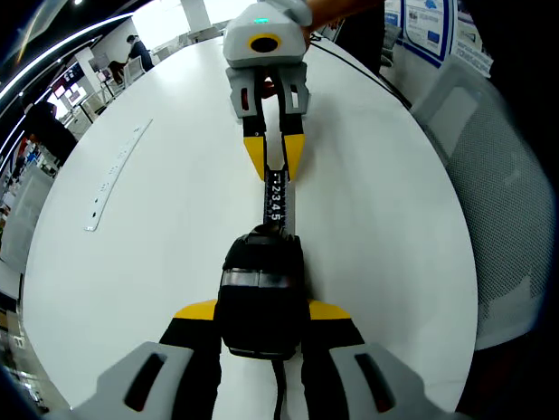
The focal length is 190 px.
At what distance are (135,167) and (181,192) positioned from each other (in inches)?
5.89

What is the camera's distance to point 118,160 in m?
0.291

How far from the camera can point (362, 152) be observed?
0.767 feet

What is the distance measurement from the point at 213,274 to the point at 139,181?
209 mm

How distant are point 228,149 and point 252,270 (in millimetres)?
212

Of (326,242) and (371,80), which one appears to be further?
(371,80)

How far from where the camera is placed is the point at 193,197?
217 mm

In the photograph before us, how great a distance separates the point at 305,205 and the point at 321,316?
127 mm

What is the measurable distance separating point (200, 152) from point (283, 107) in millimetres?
146

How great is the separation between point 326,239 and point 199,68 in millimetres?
746

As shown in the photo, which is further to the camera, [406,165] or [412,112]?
[412,112]

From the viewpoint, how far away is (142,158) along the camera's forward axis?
276 mm

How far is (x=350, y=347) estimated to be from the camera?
0.202 ft

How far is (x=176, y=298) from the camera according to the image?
159mm

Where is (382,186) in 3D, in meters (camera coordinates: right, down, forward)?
(0.123, -0.029, 0.206)

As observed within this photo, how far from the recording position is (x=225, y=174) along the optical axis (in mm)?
231

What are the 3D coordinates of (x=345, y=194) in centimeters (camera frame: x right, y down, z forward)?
(7.4, -1.8, 20.3)

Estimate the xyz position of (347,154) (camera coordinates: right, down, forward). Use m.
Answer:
(0.090, -0.073, 0.233)

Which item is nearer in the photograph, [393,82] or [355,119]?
[355,119]

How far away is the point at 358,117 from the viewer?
10.86 inches

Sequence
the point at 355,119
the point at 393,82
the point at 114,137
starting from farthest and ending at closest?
the point at 393,82 → the point at 114,137 → the point at 355,119

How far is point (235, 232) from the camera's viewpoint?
0.627 feet

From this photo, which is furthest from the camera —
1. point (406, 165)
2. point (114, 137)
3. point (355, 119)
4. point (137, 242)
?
point (114, 137)
